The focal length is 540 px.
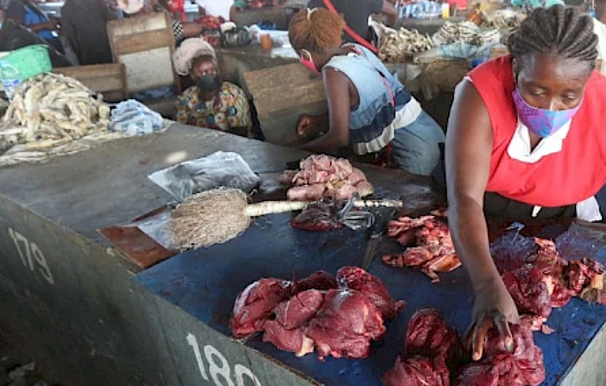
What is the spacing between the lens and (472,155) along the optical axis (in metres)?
1.79

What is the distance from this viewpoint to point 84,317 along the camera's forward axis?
2.84 meters

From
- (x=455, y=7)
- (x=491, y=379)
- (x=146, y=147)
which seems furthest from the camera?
(x=455, y=7)

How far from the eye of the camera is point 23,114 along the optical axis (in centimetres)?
390

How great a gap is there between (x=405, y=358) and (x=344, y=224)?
95 centimetres

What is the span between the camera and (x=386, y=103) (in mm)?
3473

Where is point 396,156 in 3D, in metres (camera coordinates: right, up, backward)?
(0.64, 0.24, -3.61)

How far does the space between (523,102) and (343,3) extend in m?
3.84

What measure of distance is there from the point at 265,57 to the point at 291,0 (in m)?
6.41

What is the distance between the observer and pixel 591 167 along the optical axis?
78.9 inches

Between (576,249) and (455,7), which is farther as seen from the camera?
(455,7)

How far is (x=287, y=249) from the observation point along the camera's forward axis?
2148mm

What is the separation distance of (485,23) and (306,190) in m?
5.45

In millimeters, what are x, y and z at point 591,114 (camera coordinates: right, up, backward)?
(1068, 292, -1861)

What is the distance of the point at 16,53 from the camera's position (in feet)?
15.6

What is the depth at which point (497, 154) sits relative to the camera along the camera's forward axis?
1943 millimetres

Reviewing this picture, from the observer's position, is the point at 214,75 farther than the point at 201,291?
Yes

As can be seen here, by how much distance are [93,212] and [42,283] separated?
2.26 feet

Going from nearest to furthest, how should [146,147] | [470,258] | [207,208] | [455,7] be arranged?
[470,258] → [207,208] → [146,147] → [455,7]

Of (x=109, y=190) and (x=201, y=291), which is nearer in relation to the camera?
(x=201, y=291)

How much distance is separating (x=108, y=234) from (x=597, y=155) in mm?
2020

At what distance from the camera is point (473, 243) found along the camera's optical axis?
1.63 metres

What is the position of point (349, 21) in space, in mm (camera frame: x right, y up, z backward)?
(472, 1643, -5223)
